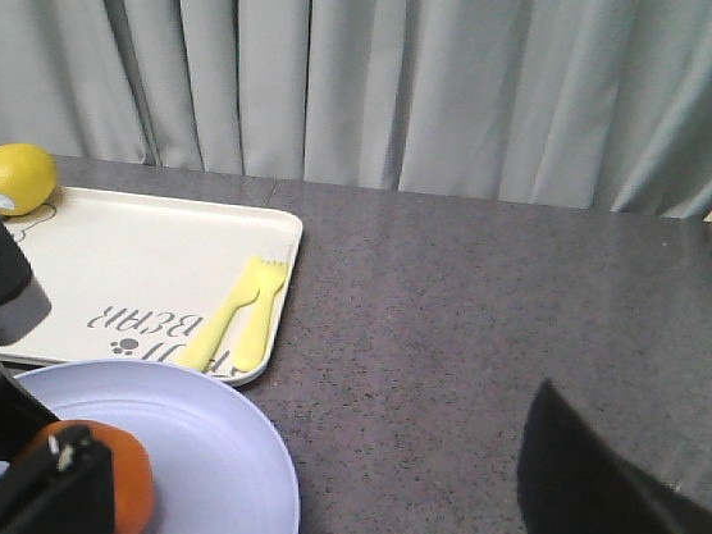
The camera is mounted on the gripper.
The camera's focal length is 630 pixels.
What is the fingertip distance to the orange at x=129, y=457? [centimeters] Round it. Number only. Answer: 22
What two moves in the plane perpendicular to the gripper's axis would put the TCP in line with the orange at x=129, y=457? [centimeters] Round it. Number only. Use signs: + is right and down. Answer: -9, 12
